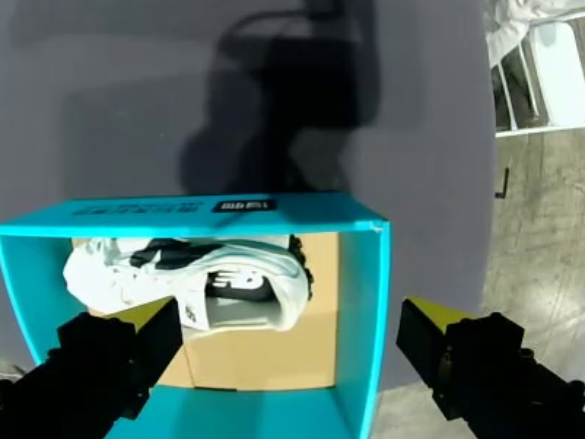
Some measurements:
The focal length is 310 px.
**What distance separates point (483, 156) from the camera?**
It's 37 cm away.

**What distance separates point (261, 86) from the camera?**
It's 32 cm away.

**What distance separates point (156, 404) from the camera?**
It's 36 cm away.

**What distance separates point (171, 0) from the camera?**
It's 29 cm away.

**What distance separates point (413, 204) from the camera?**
It's 37 cm away.

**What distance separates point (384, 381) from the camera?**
It's 44 cm away.

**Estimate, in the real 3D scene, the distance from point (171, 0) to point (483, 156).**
Just about 46 cm.

